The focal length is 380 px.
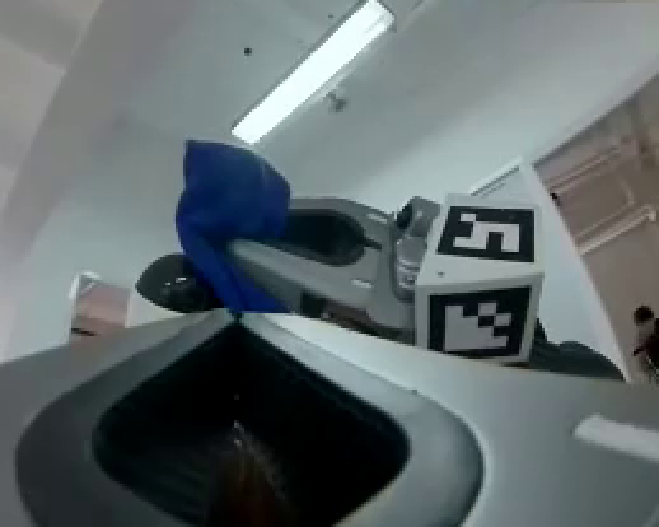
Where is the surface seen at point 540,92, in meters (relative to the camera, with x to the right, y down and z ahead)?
(1.319, -0.922, 2.110)

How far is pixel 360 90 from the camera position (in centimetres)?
289.6

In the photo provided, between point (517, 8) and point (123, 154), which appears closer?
point (517, 8)

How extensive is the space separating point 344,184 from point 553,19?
1.871m

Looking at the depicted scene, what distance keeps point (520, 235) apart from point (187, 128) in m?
3.369

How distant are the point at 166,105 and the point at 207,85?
1.413 feet

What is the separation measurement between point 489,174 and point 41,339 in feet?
9.384

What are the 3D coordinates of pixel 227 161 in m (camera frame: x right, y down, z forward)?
(-0.064, -0.064, 0.235)

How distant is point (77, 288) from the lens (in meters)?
2.359

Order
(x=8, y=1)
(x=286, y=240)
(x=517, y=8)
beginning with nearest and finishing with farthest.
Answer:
(x=286, y=240)
(x=8, y=1)
(x=517, y=8)

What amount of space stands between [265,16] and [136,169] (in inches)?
71.04

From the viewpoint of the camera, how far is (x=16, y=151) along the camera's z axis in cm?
270.7

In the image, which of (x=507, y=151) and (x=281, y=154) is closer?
(x=507, y=151)

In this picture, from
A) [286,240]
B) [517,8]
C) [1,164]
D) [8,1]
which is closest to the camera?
[286,240]

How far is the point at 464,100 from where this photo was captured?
8.004ft

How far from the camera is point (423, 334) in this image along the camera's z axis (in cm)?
22.9

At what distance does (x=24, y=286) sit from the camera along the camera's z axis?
2.046 m

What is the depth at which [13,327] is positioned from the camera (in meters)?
1.886

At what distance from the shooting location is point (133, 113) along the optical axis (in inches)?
109.84

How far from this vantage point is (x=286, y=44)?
2.460 m

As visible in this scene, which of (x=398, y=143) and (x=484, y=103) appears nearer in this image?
(x=484, y=103)

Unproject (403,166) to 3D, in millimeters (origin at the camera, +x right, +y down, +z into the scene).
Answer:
(532, -652, 2684)

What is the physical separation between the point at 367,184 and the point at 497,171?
3.101 feet
